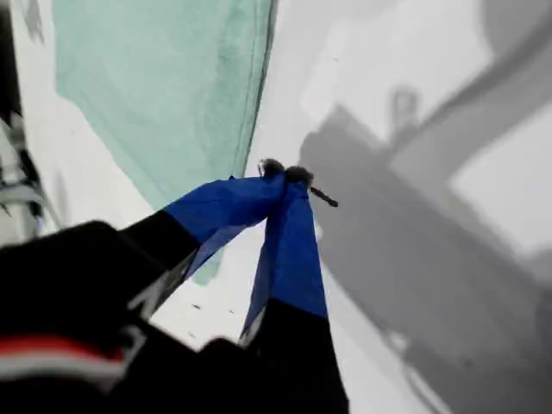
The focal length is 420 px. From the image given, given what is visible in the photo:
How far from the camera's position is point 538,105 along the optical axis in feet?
0.355

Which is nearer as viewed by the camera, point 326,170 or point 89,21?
point 326,170

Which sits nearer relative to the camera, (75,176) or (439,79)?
(439,79)

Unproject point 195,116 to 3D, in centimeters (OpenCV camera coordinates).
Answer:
(-4.3, -5.0, 23.3)

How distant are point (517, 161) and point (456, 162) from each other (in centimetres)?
1.7

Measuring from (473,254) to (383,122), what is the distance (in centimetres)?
5.1

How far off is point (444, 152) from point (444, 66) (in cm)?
2.5

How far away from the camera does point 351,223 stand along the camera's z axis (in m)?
0.163

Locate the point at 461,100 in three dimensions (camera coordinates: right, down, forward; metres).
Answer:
(0.054, -0.031, 0.123)

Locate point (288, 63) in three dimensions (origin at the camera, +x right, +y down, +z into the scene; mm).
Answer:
(6, -58, 172)

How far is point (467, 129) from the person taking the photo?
0.404 feet

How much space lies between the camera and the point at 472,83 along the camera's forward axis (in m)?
0.120

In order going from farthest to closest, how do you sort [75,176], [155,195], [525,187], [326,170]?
[75,176] > [155,195] > [326,170] > [525,187]

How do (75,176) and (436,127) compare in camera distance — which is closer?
(436,127)

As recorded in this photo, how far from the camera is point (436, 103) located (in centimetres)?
12.8

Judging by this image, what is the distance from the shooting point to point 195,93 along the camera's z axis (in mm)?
228

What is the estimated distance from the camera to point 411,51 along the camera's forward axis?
131 mm

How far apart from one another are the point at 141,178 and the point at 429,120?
230 mm

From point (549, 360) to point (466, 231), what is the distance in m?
0.041

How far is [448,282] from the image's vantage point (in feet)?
0.449

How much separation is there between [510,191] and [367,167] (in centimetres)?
4.8

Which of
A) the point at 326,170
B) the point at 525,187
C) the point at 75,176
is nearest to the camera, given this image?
the point at 525,187

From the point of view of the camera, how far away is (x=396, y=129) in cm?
14.1
